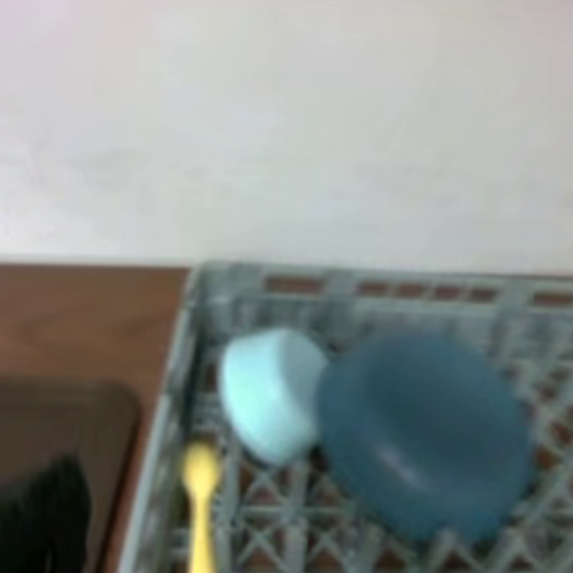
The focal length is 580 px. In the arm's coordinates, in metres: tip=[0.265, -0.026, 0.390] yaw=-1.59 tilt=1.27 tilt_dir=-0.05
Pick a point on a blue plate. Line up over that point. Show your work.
Blue plate: at (421, 414)
Going straight down, the gripper lands: below the image
Gap right in the image ≈ 0.077 m
Gap up in the image ≈ 0.227 m
Image right, in the arm's axes = (cos(yaw), sin(yaw)) = (cos(-1.59), sin(-1.59)) = (-0.019, -1.000)
Image up, in the arm's axes = (-sin(yaw), cos(yaw)) = (1.000, -0.019)
Move = gap right × image right + gap up × image up = 0.077 × (-0.019, -1.000) + 0.227 × (1.000, -0.019) = (0.226, -0.081) m
Target = tip + move = (0.265, -0.026) + (0.226, -0.081) = (0.491, -0.107) m
Distance to move = √(0.226² + (-0.081)²) = 0.240 m
Lined up before the move (within 0.02 m)? 0.240 ≥ 0.02, so no
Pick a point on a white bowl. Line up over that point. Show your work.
White bowl: at (276, 361)
Going straight down, the gripper lands: below the image
Gap right in the image ≈ -0.042 m
Gap up in the image ≈ 0.261 m
Image right, in the arm's axes = (cos(yaw), sin(yaw)) = (cos(-1.59), sin(-1.59)) = (-0.019, -1.000)
Image up, in the arm's axes = (-sin(yaw), cos(yaw)) = (1.000, -0.019)
Move = gap right × image right + gap up × image up = -0.042 × (-0.019, -1.000) + 0.261 × (1.000, -0.019) = (0.262, 0.037) m
Target = tip + move = (0.265, -0.026) + (0.262, 0.037) = (0.527, 0.011) m
Distance to move = √(0.262² + 0.037²) = 0.265 m
Lined up before the move (within 0.02 m)? 0.265 ≥ 0.02, so no
